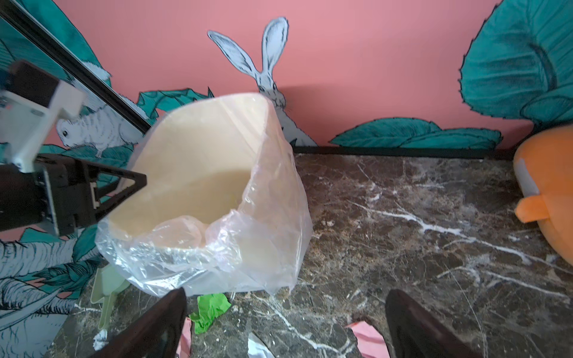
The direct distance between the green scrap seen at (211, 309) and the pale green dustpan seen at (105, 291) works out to 368 millimeters.
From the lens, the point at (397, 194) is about 412 millimeters away.
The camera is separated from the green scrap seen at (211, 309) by 407 millimeters.
